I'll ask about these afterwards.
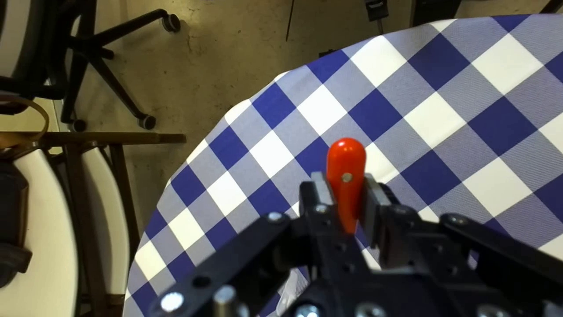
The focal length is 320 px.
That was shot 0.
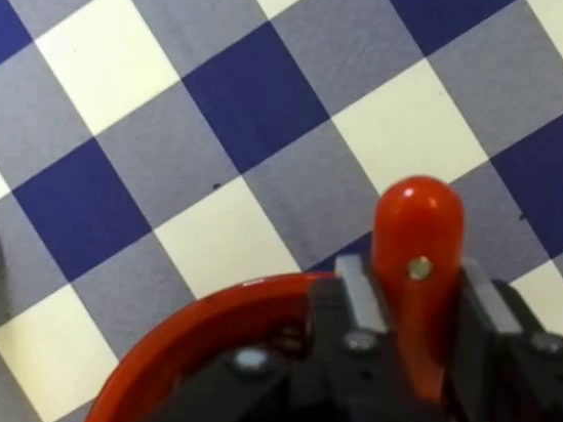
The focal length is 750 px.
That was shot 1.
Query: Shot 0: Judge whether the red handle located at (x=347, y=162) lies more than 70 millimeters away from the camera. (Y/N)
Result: Y
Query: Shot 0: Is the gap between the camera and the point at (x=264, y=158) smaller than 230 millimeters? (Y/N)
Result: N
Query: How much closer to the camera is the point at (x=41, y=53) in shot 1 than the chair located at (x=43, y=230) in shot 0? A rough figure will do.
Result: 522 millimeters
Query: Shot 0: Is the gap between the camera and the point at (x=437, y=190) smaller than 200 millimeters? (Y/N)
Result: N
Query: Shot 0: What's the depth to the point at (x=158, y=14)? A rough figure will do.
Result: About 1326 millimeters
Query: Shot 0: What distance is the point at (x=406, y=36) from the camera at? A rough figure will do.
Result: About 339 millimeters
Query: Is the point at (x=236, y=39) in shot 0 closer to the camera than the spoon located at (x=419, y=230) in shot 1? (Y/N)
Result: N
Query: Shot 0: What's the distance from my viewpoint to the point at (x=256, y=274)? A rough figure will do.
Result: About 98 millimeters
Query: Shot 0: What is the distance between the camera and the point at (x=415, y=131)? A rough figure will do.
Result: About 337 millimeters
